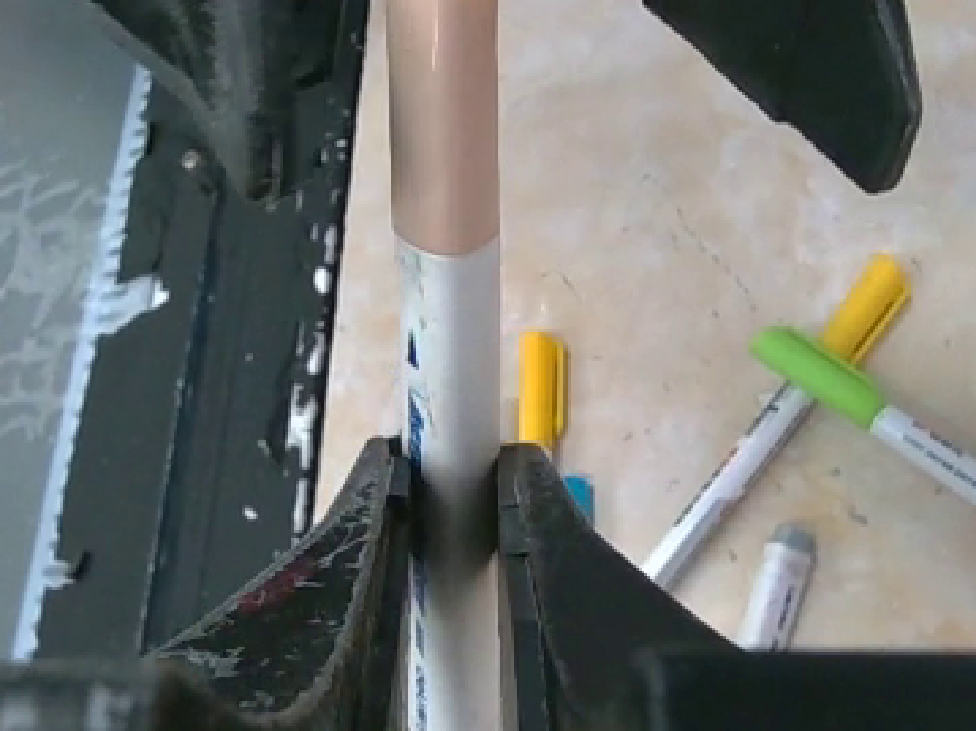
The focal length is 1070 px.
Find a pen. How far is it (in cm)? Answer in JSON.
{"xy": [789, 351], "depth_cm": 30.9}
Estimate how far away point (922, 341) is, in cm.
31.6
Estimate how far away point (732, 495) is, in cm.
31.4
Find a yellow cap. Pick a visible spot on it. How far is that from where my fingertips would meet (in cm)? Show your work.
Where the fingertips would meet: at (470, 463), depth ≈ 14.9 cm
Yellow cap: at (874, 302), depth ≈ 31.6 cm
Forward = object depth - fingertip depth = 31.6 - 14.9 = 16.7 cm
Right of the fingertips ≈ 11.6 cm
Down from the fingertips ≈ -2.5 cm
Straight-line distance = sqrt(forward^2 + right^2 + down^2) = sqrt(16.7^2 + 11.6^2 + (-2.5)^2) = 20.5 cm
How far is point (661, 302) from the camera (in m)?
0.36
